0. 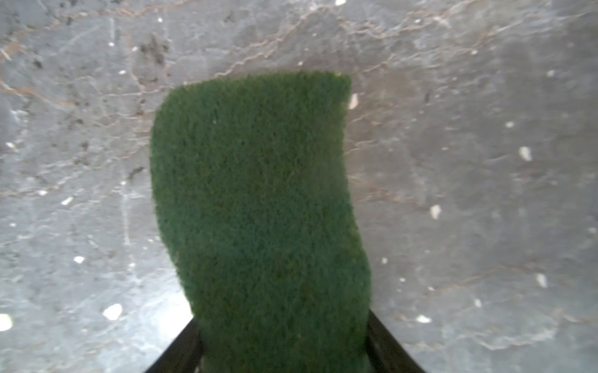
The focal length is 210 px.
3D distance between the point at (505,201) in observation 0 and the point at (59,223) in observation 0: 21.0 cm
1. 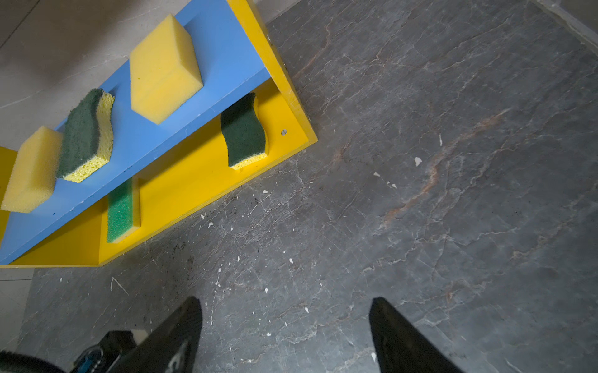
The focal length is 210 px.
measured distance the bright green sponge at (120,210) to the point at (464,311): 54.4 cm
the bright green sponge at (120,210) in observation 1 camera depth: 41.5 cm
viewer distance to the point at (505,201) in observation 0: 10.0 cm
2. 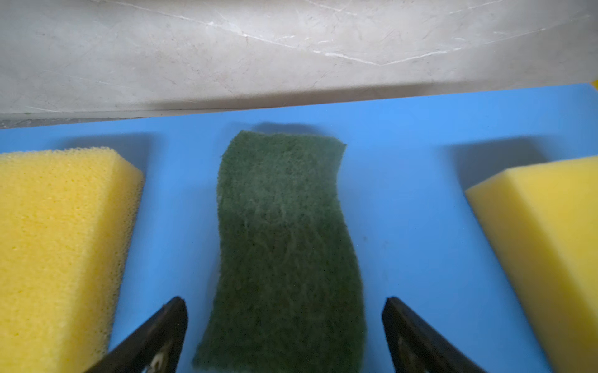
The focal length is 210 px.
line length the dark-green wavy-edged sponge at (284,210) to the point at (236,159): 3.9 cm
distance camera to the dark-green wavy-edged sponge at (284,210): 10.7 cm
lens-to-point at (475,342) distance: 10.5 cm
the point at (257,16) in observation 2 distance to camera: 24.6 cm
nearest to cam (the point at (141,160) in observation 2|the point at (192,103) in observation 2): the point at (141,160) in observation 2
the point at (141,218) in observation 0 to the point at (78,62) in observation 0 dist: 7.5 cm
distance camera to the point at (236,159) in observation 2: 11.9 cm
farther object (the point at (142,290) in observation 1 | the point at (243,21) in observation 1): the point at (142,290) in observation 1
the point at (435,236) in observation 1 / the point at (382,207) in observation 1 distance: 5.8 cm
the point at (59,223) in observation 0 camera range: 9.7 cm
